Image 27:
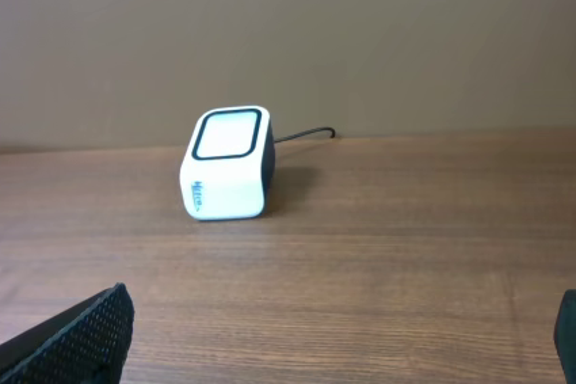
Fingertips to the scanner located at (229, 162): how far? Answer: 38.9 cm
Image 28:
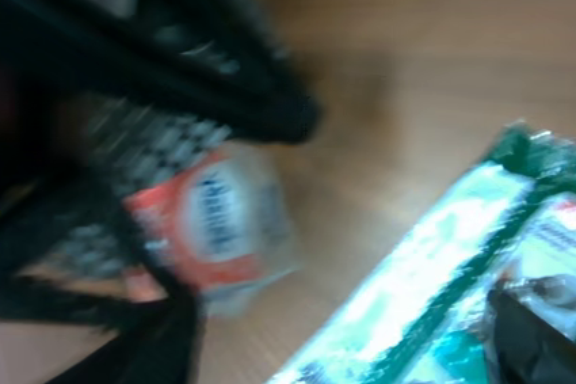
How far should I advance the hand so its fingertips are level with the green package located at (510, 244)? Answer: 16.1 cm
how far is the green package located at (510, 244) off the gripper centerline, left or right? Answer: 10.6 cm right
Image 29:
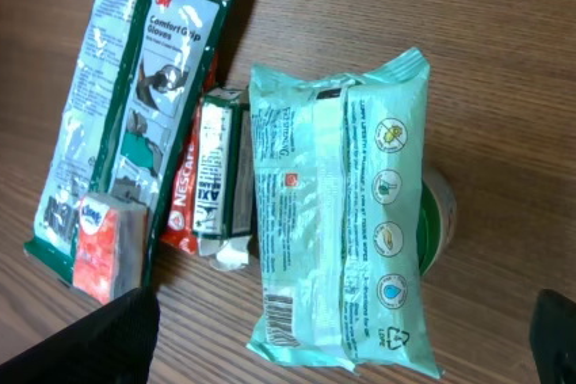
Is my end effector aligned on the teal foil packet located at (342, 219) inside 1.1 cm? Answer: No
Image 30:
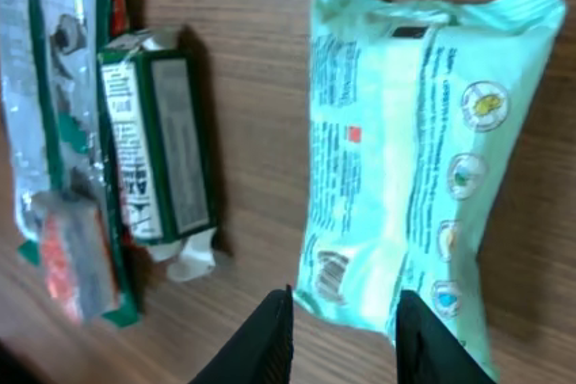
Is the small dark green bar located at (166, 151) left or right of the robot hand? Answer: Left
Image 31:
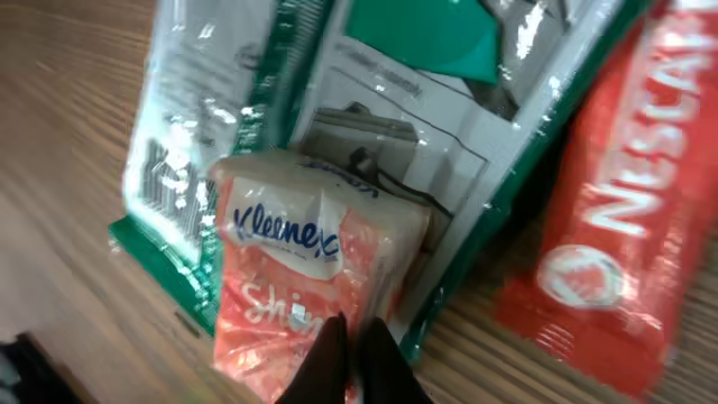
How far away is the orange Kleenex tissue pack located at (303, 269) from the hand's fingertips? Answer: 2.3 cm
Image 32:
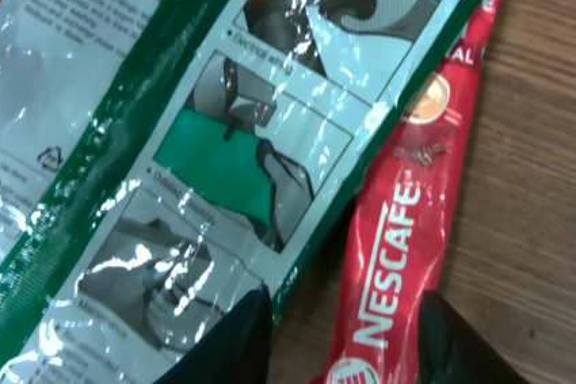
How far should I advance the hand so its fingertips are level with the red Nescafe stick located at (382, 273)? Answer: 2.7 cm
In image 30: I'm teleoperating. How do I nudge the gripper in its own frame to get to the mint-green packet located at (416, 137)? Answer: 2.1 cm right; 2.2 cm up; 4.4 cm forward
